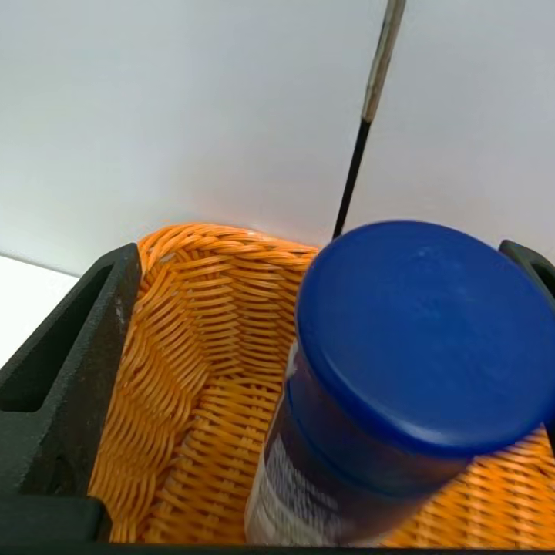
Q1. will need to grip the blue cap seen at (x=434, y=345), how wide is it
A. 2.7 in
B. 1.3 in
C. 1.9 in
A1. C

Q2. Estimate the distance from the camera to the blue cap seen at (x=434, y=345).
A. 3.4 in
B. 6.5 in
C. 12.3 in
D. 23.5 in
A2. A

